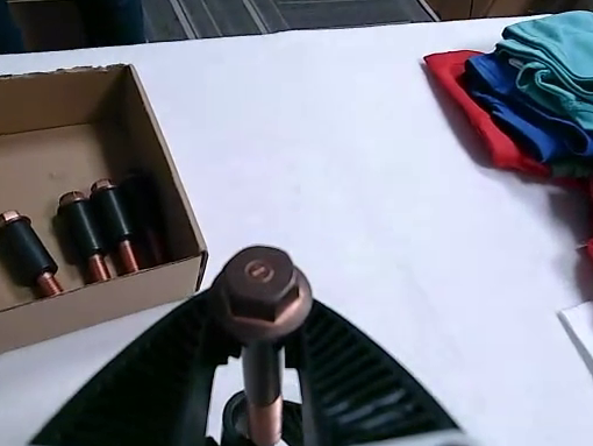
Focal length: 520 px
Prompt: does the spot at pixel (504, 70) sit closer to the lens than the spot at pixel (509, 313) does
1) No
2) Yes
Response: 1

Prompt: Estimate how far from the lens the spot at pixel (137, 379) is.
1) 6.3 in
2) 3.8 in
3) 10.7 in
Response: 2

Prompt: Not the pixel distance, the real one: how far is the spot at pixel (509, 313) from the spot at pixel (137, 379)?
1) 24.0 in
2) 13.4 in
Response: 2

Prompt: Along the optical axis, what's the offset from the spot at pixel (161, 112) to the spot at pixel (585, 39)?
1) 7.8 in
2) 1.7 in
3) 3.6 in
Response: 3

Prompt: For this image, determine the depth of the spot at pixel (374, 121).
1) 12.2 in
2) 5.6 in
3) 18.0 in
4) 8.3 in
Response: 3

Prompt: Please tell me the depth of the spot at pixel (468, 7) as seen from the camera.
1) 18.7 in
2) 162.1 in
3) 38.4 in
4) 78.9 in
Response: 4

